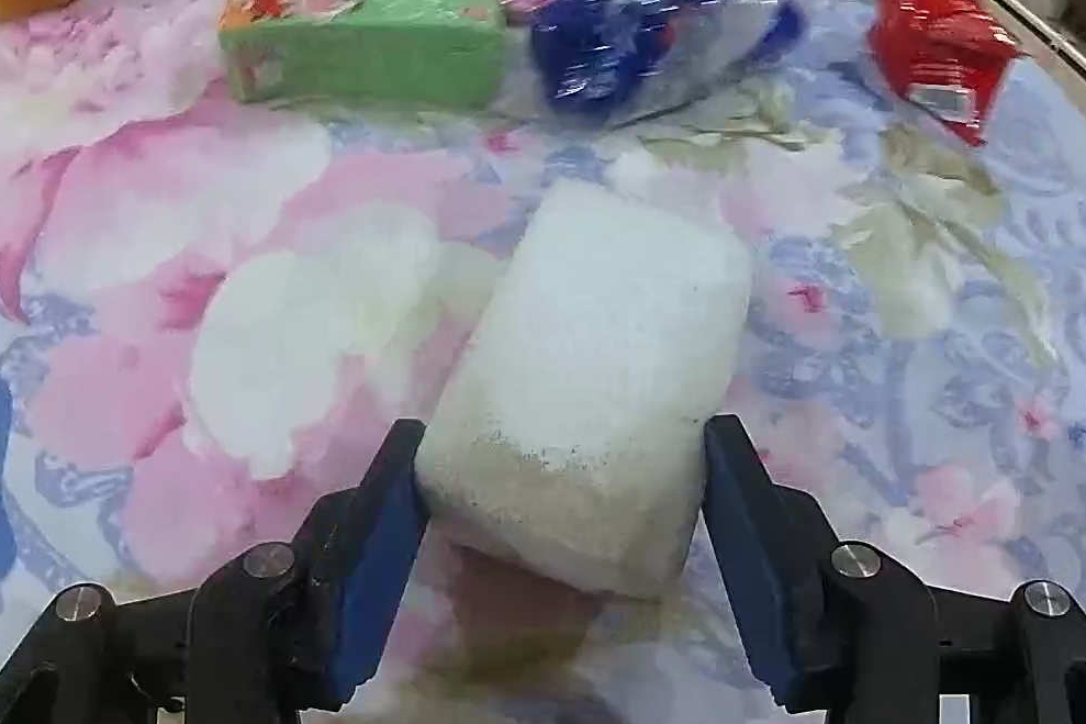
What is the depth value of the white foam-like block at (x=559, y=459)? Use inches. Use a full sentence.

The distance between the lens and the white foam-like block at (x=559, y=459) is 4.1 in.

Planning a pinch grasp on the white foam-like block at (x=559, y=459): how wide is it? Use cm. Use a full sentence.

A grasp on the white foam-like block at (x=559, y=459) requires a jaw opening of about 4.3 cm.

